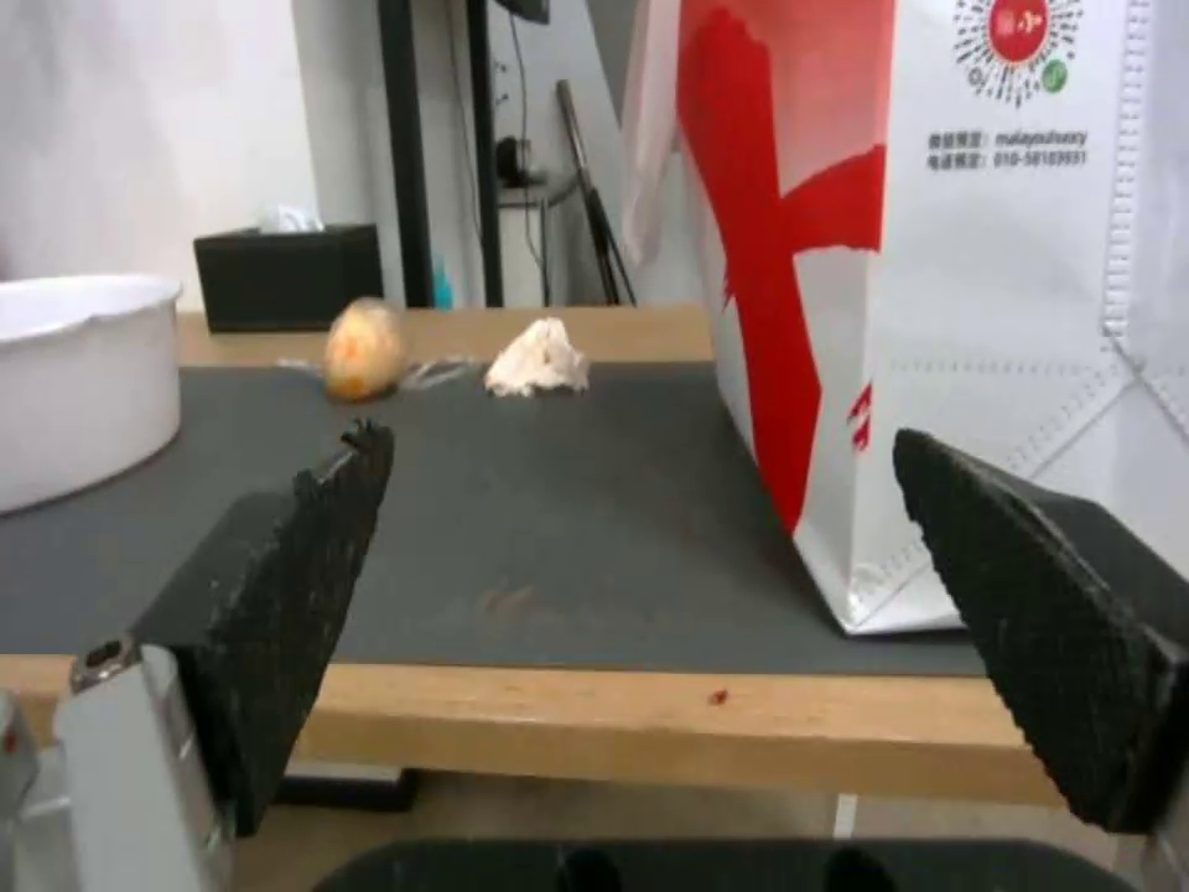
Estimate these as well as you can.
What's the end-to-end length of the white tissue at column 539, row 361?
About 0.085m
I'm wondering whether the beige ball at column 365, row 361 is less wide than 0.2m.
Yes
